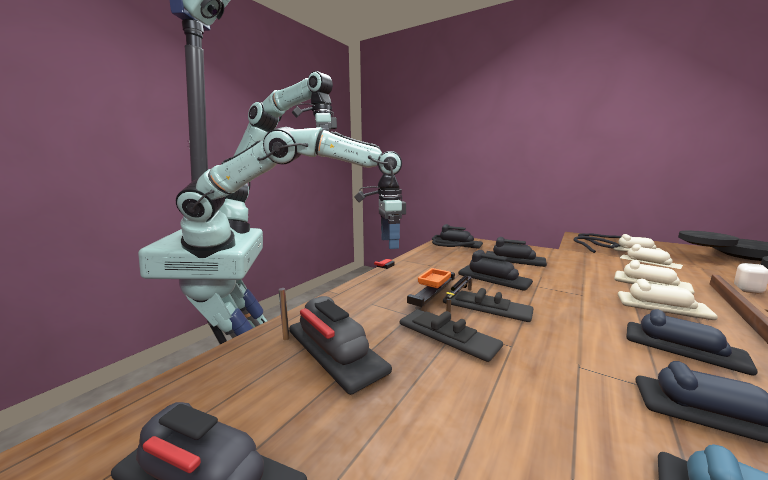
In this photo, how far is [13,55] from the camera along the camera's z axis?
1356 mm

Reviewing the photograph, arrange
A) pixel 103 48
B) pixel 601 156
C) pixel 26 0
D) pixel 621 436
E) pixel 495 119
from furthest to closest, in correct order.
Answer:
pixel 495 119 > pixel 601 156 > pixel 103 48 > pixel 26 0 > pixel 621 436

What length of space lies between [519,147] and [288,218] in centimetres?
203.0

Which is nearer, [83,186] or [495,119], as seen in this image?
[83,186]

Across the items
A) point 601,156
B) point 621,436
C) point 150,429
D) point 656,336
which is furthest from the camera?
point 601,156

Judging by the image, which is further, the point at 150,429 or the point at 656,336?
the point at 656,336

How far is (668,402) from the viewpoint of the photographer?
1.805 ft

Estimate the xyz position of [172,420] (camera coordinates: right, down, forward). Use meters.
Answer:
(-0.283, 0.242, 0.408)

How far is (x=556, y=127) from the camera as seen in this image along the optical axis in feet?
7.33

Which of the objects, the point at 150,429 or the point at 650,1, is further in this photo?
the point at 650,1

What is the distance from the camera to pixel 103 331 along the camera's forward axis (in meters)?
1.75

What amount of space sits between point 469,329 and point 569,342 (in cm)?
25.1

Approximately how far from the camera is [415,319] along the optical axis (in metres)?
0.82

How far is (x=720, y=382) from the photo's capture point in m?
0.53

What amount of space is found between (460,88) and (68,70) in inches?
97.02

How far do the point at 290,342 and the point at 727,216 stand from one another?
2.59m

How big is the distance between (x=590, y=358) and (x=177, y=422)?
2.653ft

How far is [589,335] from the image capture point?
0.80 metres

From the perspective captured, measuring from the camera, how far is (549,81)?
220.0cm

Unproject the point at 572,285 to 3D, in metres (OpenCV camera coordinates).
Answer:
(0.692, 0.167, 1.120)

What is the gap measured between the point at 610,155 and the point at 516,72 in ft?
2.97

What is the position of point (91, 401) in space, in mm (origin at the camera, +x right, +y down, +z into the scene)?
(-1462, 807, 1525)

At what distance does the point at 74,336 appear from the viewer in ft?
5.42
